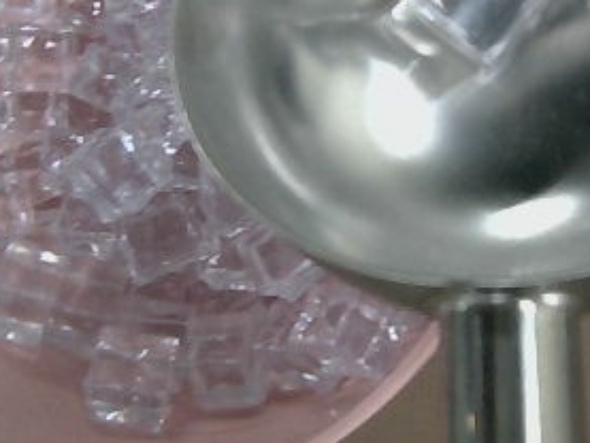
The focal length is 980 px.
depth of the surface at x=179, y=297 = 305 mm
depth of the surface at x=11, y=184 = 323 mm
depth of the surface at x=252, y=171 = 134 mm
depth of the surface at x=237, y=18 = 139 mm
